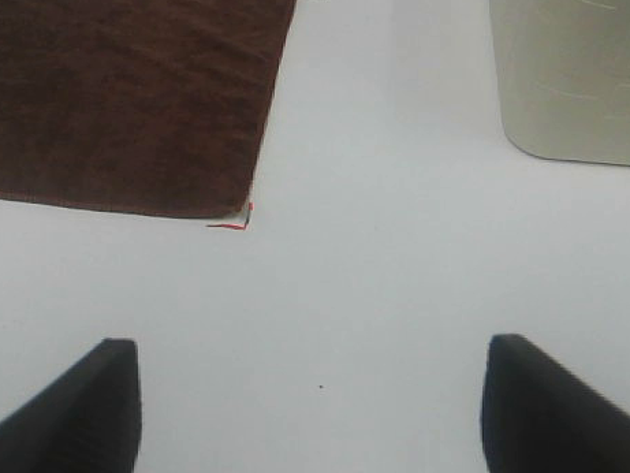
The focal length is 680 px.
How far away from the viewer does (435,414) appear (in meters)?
0.368

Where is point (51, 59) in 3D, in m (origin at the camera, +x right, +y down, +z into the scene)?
(-0.204, -0.137, 0.525)

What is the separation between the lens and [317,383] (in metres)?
0.376

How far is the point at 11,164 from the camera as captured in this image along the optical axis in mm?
462

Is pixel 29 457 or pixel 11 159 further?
pixel 11 159

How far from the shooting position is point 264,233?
1.432 feet

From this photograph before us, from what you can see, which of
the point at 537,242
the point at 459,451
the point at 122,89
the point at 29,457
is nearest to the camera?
the point at 29,457

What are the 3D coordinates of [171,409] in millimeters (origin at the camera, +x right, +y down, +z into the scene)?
(-76, 91, 365)

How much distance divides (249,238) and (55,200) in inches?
5.15

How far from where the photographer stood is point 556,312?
40.7 cm

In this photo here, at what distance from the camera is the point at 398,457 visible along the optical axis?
353 mm

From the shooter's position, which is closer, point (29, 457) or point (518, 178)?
point (29, 457)

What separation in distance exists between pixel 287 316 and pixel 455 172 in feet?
0.531

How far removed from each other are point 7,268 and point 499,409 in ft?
1.216

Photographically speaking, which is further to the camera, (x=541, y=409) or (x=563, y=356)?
(x=563, y=356)

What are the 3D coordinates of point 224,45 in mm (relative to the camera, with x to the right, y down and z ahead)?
(-72, -152, 541)

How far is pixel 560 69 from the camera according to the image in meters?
0.404

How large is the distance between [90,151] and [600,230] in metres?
0.345

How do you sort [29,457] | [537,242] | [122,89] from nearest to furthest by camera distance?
[29,457], [537,242], [122,89]

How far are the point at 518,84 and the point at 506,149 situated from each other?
0.053 metres

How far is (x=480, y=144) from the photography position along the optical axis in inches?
19.25

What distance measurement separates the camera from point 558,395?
3.77 inches

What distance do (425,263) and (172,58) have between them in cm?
25.9
